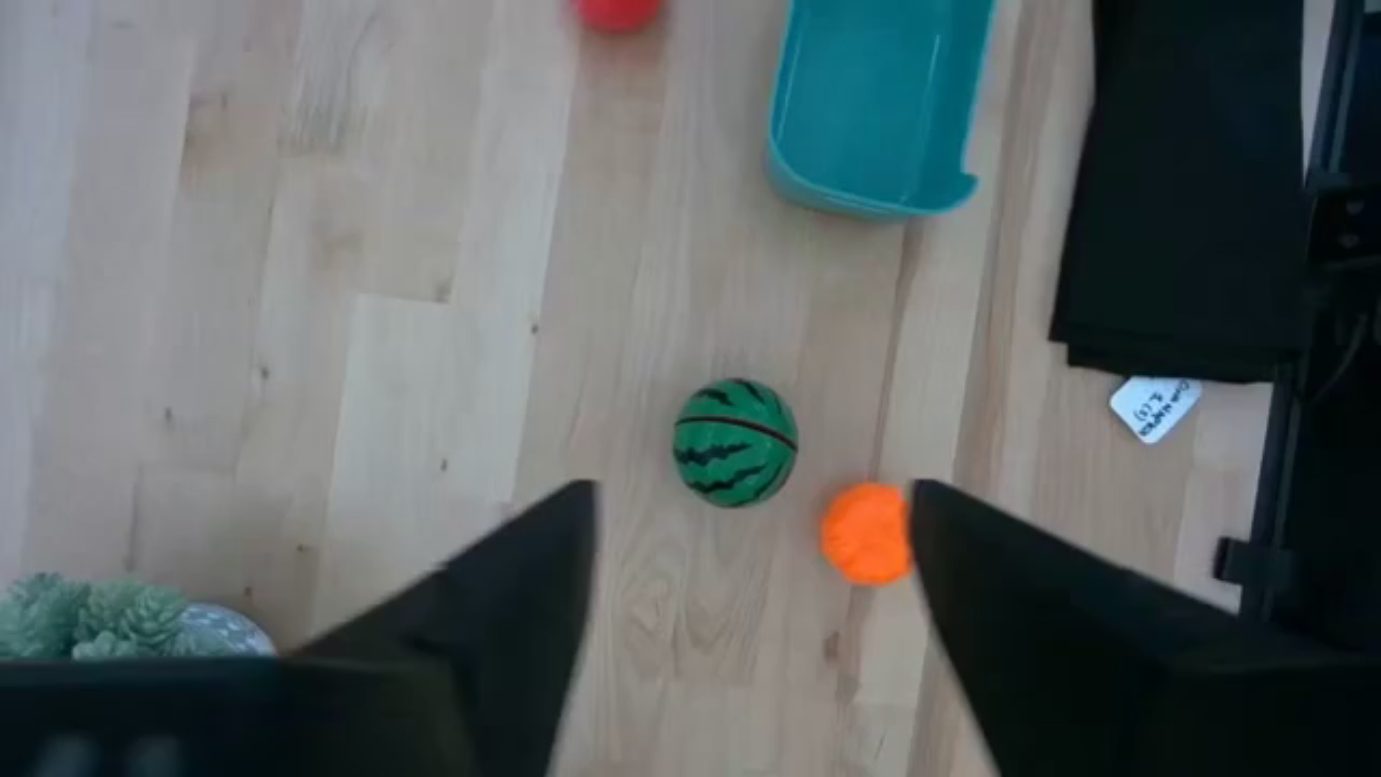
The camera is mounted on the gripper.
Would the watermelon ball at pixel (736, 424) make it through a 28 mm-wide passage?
no
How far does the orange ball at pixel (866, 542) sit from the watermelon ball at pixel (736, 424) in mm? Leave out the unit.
90
